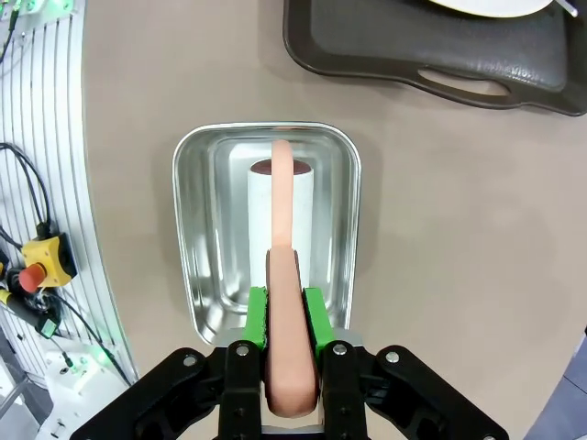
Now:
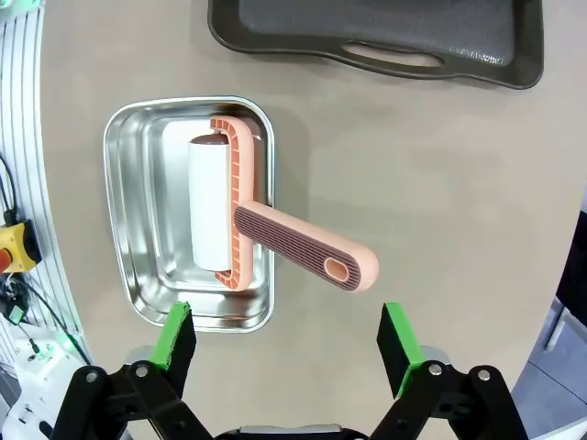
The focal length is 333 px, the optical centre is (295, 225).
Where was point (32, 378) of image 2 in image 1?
[65, 392]
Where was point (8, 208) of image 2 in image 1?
[41, 221]
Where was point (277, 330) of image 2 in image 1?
hidden
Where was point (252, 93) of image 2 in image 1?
[328, 117]
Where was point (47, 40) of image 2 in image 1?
[92, 49]
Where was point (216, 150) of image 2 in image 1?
[298, 177]
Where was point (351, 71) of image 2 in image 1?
[423, 96]
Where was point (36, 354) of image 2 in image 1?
[69, 367]
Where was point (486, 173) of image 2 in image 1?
[540, 196]
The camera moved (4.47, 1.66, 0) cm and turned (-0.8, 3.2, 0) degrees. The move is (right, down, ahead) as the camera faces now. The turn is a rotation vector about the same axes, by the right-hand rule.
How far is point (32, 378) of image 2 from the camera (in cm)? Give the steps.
Match in image 1: (65, 392)
Lens distortion: too large to triangulate
Estimated depth ~ 44.5 cm
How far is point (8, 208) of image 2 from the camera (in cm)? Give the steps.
Match in image 1: (41, 221)
Lens distortion: too large to triangulate
Estimated depth ~ 42.7 cm
